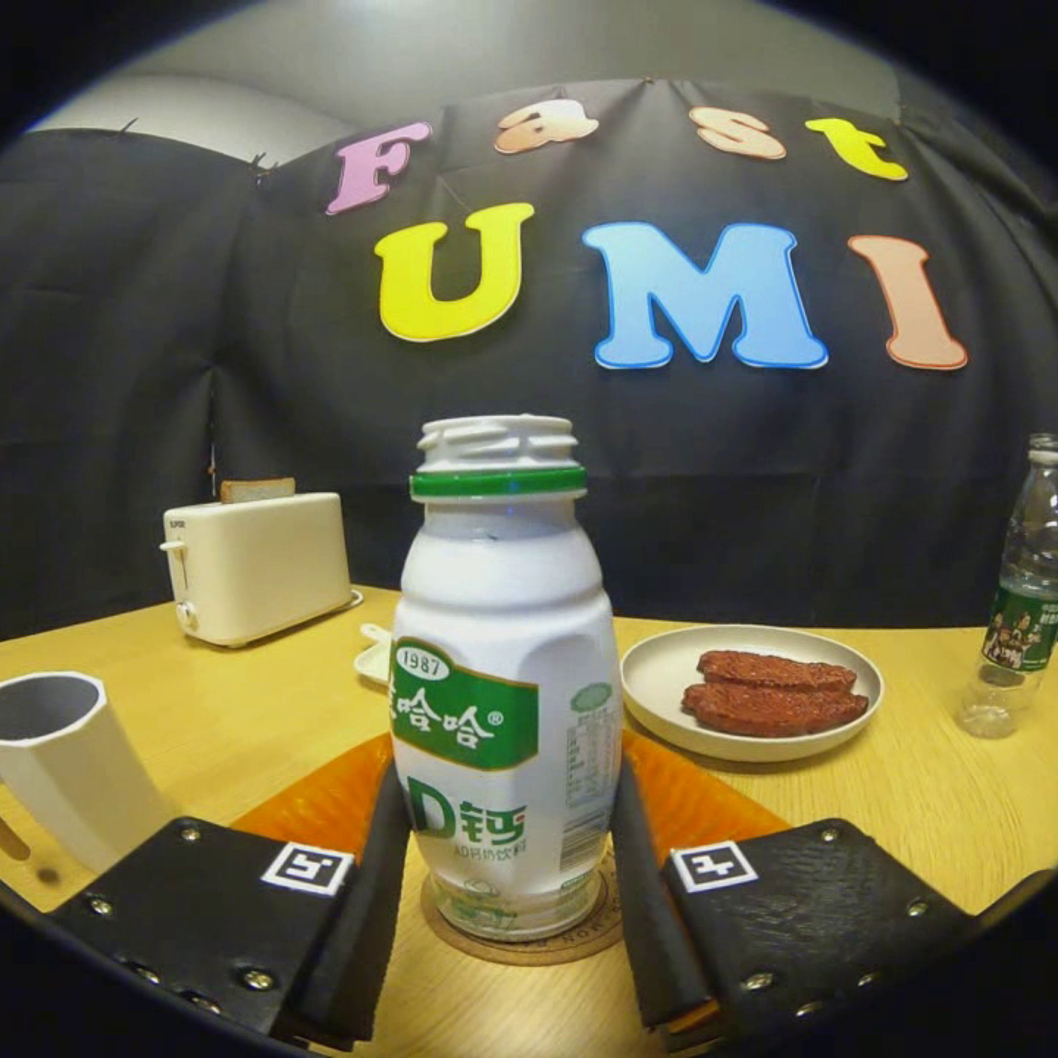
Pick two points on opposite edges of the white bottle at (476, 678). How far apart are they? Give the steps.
Real size ~ 4.8 cm
Edge pixels: (391, 678), (617, 678)
Apparent size = 617 - 391 = 226 px
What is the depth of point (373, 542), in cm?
92.3
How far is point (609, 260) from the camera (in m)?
0.65
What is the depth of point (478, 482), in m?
0.09
